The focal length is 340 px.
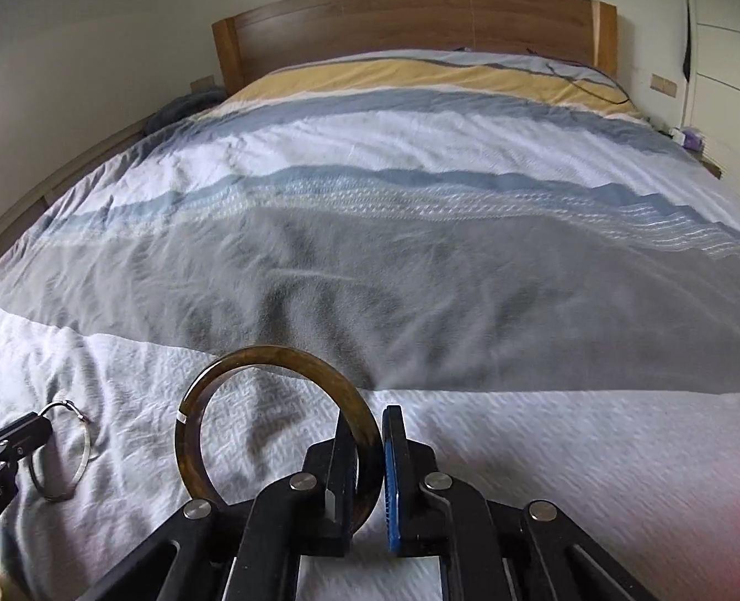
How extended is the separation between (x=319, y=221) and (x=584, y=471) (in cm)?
24.1

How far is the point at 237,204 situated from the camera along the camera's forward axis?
315 millimetres

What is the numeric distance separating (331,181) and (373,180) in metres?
0.043

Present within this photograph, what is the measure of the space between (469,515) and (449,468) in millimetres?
62

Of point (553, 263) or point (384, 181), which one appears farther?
point (384, 181)

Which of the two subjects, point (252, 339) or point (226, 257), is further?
point (226, 257)

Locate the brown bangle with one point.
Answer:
[274, 432]

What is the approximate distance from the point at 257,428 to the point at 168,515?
0.203ft

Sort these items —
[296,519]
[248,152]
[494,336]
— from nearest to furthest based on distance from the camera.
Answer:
1. [296,519]
2. [494,336]
3. [248,152]

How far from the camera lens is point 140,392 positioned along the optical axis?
6.23 inches

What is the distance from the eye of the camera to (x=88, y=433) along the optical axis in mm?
138

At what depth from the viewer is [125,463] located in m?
0.126

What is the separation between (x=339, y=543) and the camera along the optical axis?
0.195ft

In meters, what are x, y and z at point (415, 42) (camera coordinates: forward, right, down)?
(1.119, 0.187, -1.094)

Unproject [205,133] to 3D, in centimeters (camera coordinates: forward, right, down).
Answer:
(79.8, -45.9, -48.1)

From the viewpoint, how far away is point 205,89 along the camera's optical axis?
4.631 ft

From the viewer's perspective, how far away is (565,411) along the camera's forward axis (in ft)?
0.414

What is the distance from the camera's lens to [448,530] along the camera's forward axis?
0.058m
